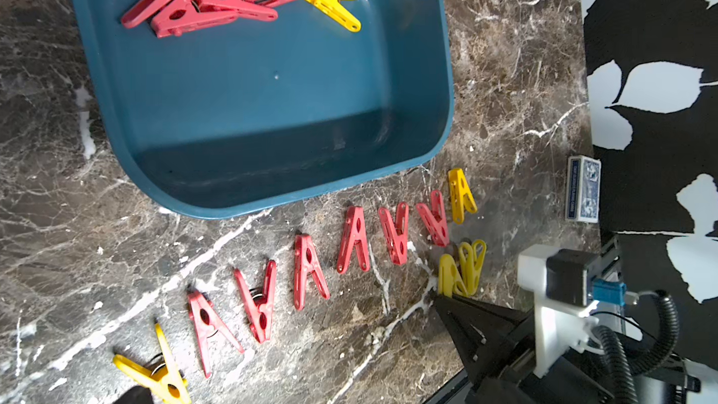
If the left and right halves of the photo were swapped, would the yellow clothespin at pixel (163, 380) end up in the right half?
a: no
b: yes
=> b
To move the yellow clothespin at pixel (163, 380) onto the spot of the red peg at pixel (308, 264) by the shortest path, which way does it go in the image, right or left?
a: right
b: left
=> a
